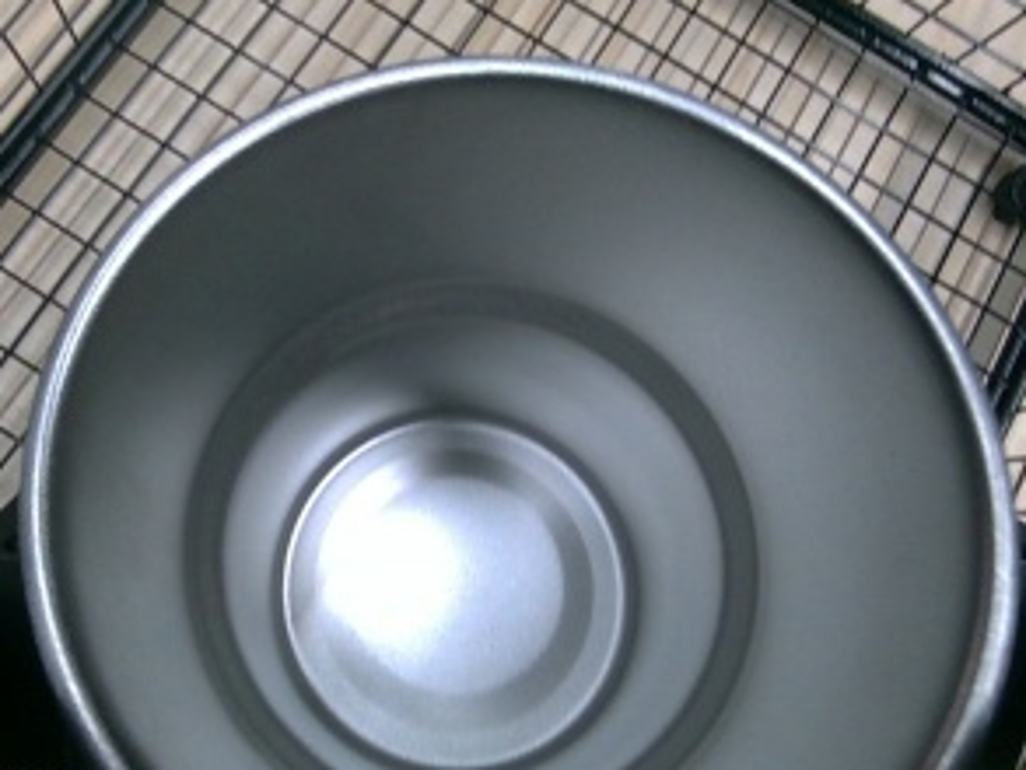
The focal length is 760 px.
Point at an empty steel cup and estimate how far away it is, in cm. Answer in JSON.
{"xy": [467, 568], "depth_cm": 10.1}
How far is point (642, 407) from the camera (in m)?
0.091
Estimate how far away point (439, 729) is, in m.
0.094
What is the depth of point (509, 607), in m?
0.100
